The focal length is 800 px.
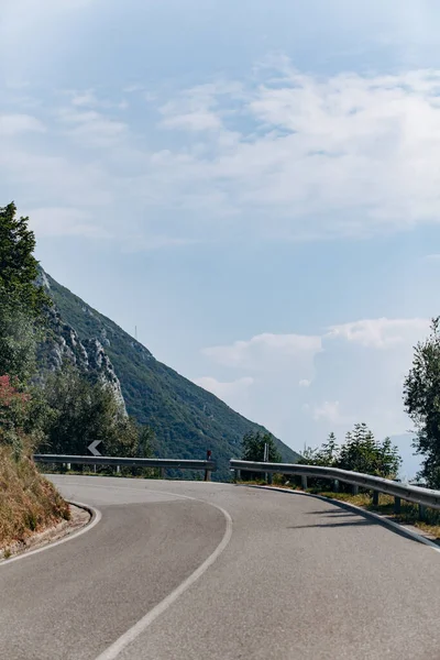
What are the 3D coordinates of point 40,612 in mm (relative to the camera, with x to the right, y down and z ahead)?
(-1800, 2823, 7965)

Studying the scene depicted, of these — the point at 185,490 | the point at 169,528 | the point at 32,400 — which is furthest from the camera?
the point at 32,400

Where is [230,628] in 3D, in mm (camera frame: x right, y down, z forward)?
(92, 2619, 6980)

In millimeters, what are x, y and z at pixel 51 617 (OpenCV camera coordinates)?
(-1627, 2771, 7668)

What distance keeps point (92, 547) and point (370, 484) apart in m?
9.56

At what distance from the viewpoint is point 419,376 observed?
57.4m

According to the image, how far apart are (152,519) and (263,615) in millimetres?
10425

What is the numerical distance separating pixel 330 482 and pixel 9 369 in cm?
1625

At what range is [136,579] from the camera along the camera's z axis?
32.3 ft

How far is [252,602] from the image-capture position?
816cm

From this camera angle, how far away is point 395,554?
460 inches

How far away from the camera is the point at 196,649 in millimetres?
6301

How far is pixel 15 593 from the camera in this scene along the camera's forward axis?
9172 millimetres

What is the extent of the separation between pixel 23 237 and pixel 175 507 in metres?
35.0

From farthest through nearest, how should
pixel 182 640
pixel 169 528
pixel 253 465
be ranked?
1. pixel 253 465
2. pixel 169 528
3. pixel 182 640

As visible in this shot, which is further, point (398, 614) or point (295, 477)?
point (295, 477)

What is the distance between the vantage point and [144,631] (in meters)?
6.92

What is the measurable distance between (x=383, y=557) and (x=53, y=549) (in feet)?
18.5

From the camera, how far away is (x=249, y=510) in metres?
19.4

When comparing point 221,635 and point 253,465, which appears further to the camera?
point 253,465

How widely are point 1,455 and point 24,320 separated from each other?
2047cm

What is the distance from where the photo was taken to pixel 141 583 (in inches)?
375
